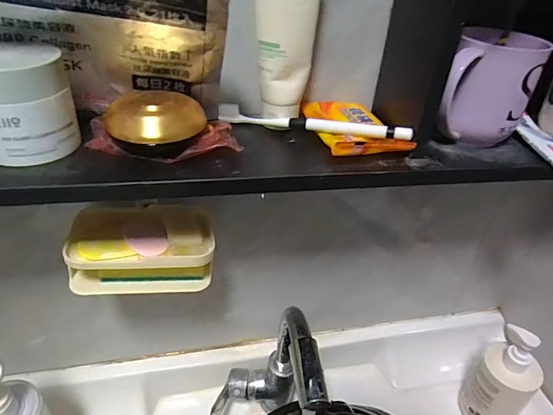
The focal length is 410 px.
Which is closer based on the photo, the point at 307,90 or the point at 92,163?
the point at 92,163

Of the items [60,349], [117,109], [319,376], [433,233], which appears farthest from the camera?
[433,233]

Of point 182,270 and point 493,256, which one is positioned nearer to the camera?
point 182,270

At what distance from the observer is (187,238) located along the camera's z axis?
413 millimetres

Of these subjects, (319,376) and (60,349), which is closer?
(319,376)

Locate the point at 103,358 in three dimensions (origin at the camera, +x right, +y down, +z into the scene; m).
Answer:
(-0.245, 0.214, 0.593)

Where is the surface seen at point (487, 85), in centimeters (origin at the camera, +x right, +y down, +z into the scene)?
(18.6, -10.7, 35.5)

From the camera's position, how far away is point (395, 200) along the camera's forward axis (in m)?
1.009

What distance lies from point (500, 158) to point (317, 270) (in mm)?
321

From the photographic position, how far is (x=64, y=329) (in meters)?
0.563

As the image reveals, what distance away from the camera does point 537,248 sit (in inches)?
24.44

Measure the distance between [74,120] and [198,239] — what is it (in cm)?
15.3

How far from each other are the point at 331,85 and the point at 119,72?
201mm

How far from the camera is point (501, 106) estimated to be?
36.2cm

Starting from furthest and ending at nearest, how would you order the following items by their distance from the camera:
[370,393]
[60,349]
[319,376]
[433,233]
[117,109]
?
[433,233]
[370,393]
[60,349]
[319,376]
[117,109]

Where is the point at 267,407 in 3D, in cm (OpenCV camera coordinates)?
(-1.3, 30.4, 62.7)

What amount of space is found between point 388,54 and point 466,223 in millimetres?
419

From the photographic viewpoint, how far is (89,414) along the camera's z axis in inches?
23.21

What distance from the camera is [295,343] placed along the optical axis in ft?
1.371

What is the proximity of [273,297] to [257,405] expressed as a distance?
6.84 inches

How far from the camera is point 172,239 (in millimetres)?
406

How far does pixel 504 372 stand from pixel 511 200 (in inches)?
10.36

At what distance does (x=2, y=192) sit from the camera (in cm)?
31.6
